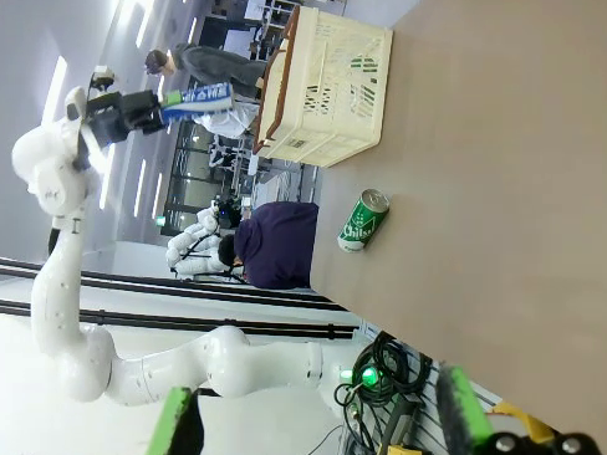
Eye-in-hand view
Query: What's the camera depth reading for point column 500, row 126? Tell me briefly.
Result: 0.474 m or so.
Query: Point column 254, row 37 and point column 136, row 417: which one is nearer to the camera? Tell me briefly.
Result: The nearer one is point column 136, row 417.
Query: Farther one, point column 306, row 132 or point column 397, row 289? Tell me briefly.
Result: Point column 306, row 132 sits farther back.
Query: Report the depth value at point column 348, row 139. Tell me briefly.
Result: That's 0.871 m.
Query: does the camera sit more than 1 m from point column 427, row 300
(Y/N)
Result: N
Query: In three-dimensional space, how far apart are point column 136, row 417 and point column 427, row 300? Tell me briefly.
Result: My estimate is 1.257 m.
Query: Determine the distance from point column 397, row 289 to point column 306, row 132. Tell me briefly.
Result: approx 0.347 m
